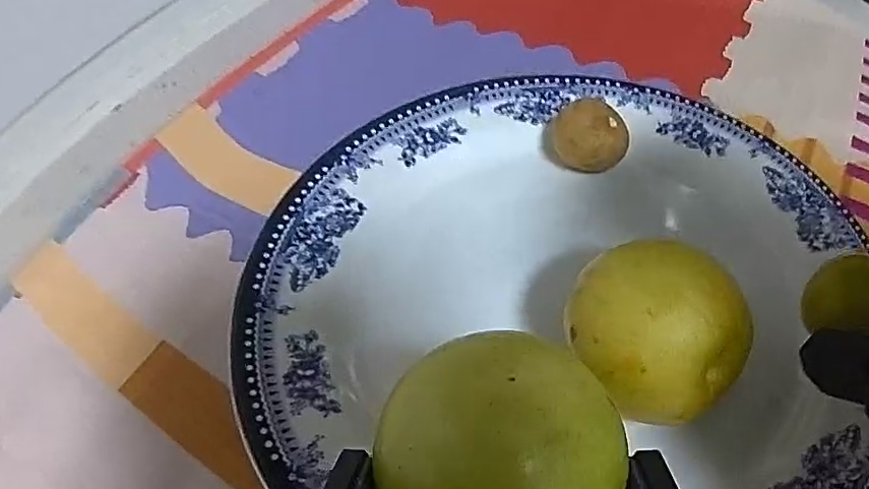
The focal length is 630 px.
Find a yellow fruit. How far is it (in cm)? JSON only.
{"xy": [659, 333], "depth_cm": 14.6}
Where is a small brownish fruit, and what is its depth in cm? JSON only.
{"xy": [585, 135], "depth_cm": 22.2}
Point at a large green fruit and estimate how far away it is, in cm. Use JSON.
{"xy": [501, 461], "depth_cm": 8.9}
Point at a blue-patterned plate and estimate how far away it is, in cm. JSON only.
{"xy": [344, 227], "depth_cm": 21.2}
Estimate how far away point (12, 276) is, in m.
0.19
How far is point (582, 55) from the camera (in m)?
0.29
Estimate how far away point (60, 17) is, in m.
0.18
